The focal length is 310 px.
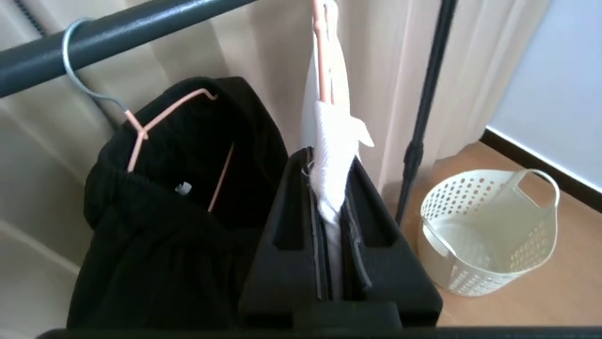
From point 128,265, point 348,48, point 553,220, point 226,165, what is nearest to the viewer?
point 128,265

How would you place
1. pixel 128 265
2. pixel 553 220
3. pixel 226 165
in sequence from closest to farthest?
pixel 128 265
pixel 226 165
pixel 553 220

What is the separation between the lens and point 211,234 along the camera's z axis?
27.8 centimetres

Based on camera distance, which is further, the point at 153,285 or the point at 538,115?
the point at 538,115

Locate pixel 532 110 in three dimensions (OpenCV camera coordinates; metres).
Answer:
(0.904, -0.230, 1.165)

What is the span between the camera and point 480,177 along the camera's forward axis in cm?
106.9

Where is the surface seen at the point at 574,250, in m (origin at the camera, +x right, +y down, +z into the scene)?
(1.014, 0.293, 1.111)

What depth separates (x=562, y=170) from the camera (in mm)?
1194

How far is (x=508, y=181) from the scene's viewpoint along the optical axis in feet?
3.373

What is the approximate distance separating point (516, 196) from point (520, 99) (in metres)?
0.420

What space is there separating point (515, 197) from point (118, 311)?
1.187 m

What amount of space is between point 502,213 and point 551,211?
18.5cm

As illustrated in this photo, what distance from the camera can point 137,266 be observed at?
0.239m

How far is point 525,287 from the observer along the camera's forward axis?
1.067 m

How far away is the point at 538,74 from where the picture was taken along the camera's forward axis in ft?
3.565

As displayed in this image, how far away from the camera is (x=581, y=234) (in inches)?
44.90

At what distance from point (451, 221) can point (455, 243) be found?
8.9 centimetres

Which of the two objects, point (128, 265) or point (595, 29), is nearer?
point (128, 265)

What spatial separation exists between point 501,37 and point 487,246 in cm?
74.4

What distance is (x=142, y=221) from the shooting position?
0.245 m

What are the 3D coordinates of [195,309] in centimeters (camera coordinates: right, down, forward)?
(-9.1, 12.3, 26.9)

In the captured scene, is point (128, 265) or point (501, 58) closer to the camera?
point (128, 265)

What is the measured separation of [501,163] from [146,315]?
150.2 cm
